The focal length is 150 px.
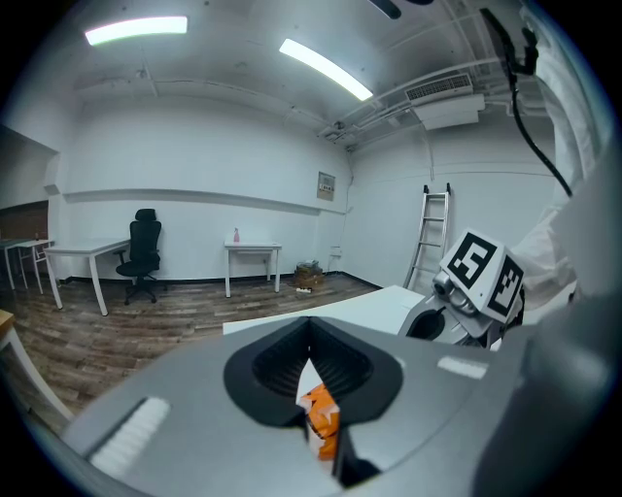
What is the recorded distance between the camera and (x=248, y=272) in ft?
7.430

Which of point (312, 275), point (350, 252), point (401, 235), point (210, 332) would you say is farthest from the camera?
point (350, 252)

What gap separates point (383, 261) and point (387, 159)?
5.824 ft

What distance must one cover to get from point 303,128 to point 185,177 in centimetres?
204.5

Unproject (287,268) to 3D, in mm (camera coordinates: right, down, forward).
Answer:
(-347, 307, 2584)

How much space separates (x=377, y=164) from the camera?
7.448ft

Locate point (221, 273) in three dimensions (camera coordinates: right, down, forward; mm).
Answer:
(-1303, 336, 2042)

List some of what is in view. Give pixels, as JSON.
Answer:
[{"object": "orange box", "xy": [321, 418]}]

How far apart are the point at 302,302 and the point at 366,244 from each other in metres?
1.566

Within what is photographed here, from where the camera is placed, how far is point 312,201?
251.6 cm

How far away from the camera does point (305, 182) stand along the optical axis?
237.6 cm

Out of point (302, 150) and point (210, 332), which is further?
point (302, 150)

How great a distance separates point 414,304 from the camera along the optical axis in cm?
52.7

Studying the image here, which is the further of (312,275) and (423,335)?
(312,275)

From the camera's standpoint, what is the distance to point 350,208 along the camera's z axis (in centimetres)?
285.6

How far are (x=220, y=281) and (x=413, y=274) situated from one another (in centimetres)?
293.0

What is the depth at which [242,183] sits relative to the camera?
1.885 metres

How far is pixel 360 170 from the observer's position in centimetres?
260.2
